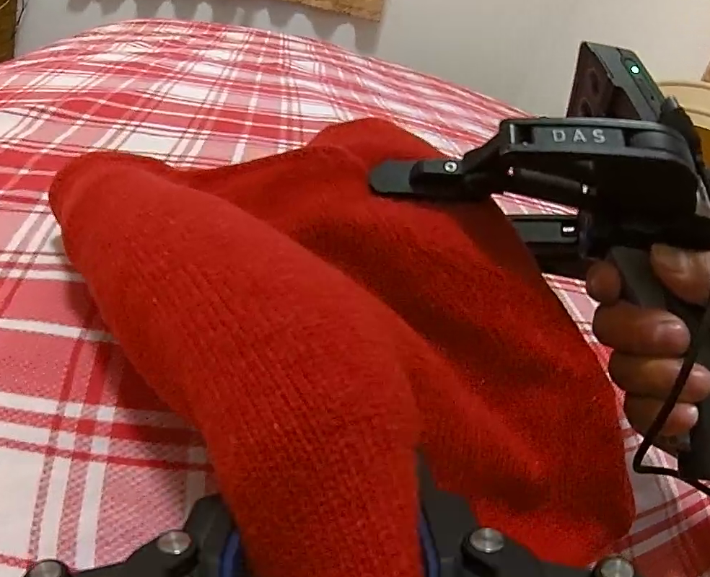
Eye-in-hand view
Would you say the point at 80,312 sits under 8.8 inches away from the camera?
yes
Let me know the depth of the point at 540,64. I need it in inches. Don't use digits.
eighty-three inches
Please give distance of the point at 80,312 from the point at 458,264. I need it in inches. Don't use digits.
seven inches
